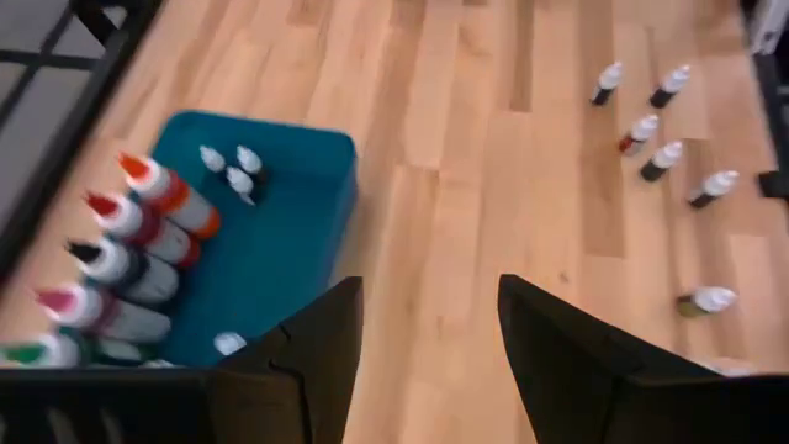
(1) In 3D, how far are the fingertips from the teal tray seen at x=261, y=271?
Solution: ~0.300 meters.
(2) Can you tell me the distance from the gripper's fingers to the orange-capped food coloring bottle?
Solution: ~0.290 meters.
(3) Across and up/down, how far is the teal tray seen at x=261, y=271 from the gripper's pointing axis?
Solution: 0.138 meters left; 0.114 meters down.
